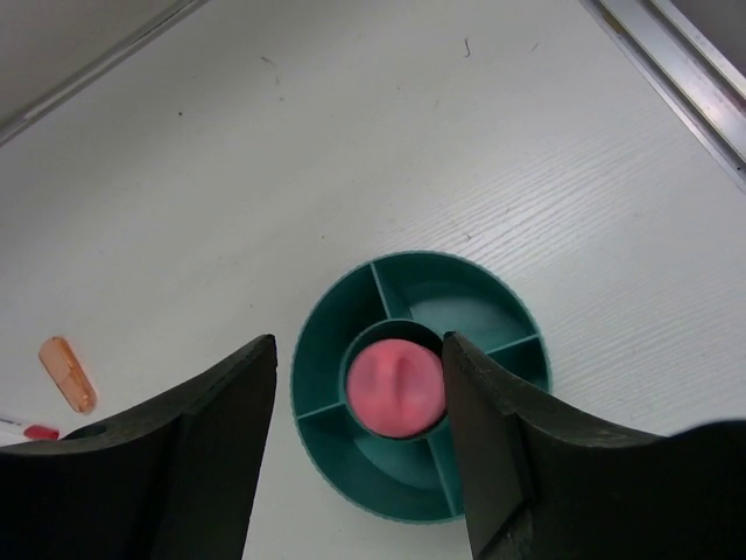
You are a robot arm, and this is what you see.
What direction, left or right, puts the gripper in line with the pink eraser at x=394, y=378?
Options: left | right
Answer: right
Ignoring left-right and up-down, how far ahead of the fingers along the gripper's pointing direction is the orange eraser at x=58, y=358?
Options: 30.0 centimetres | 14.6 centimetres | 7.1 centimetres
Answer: 14.6 centimetres
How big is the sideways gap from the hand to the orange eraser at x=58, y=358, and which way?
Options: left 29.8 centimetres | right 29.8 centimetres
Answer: left 29.8 centimetres
